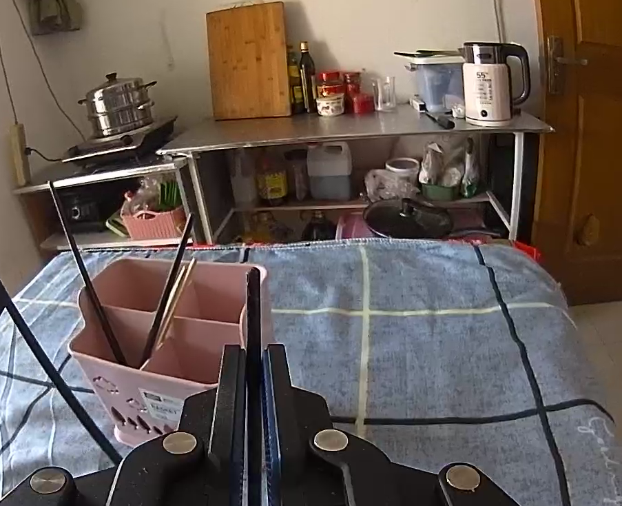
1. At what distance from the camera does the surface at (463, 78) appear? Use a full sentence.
Looking through the camera, the surface at (463, 78) is about 123 cm away.
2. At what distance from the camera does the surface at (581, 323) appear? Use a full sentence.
Looking through the camera, the surface at (581, 323) is about 135 cm away.
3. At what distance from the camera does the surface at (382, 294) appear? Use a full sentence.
Looking through the camera, the surface at (382, 294) is about 50 cm away.
